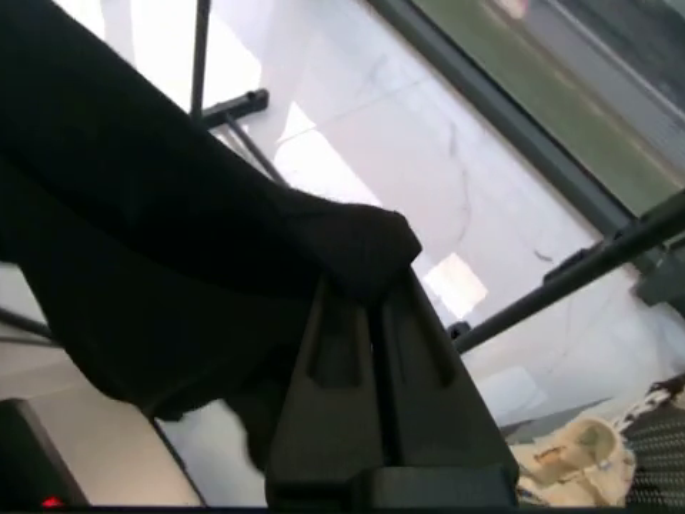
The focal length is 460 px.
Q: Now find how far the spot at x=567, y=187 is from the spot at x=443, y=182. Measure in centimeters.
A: 38.8
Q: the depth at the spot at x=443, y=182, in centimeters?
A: 126.8
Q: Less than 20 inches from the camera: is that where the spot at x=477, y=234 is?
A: No
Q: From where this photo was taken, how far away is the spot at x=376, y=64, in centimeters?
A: 140.8
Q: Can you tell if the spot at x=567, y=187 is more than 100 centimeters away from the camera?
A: Yes
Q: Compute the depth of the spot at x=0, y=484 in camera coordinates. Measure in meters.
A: 0.463
